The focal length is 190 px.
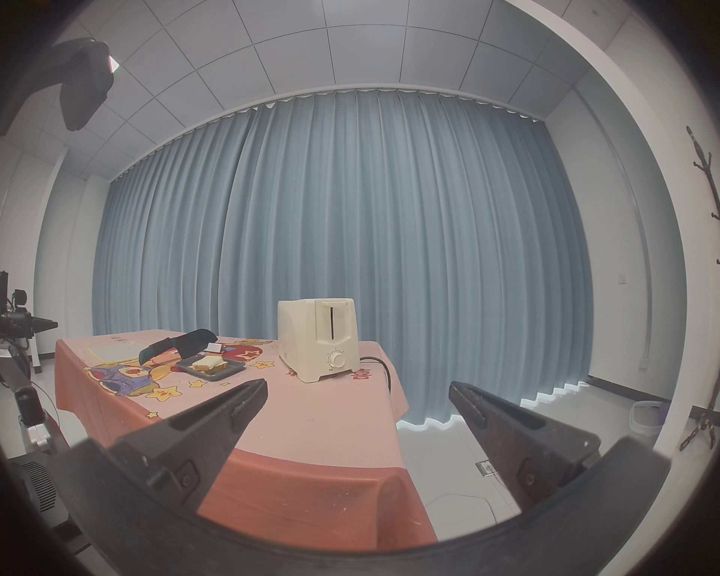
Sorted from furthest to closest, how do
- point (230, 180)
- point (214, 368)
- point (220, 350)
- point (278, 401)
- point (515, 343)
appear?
point (230, 180) > point (515, 343) > point (220, 350) > point (214, 368) > point (278, 401)

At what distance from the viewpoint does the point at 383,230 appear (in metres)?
1.278

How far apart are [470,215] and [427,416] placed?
1.473 m

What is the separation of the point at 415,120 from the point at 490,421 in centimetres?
200.3

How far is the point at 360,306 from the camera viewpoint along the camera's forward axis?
1.232m

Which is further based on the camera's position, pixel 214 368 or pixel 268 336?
pixel 268 336

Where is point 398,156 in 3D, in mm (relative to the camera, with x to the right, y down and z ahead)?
(304, -1008, 1304)

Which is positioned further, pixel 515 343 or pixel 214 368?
pixel 515 343

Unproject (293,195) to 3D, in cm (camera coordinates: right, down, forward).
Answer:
(-47.4, -68.4, 131.4)

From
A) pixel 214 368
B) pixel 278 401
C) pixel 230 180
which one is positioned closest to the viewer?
pixel 278 401

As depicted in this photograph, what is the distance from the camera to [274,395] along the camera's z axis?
0.959 feet

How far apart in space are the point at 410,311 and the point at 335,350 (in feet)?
3.077

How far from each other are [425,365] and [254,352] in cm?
105.2

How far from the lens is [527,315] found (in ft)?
3.860

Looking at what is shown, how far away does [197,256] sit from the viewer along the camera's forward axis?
128.4 centimetres

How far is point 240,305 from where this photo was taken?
1271 mm

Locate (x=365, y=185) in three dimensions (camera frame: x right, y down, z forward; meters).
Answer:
(0.050, -0.736, 1.302)

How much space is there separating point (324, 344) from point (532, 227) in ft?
5.852

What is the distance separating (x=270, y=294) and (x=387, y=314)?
78.8 cm

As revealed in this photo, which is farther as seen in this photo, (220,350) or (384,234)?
(384,234)

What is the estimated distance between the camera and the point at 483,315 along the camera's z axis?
3.948ft

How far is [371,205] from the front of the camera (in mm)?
1295

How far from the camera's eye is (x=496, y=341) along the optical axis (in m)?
1.183
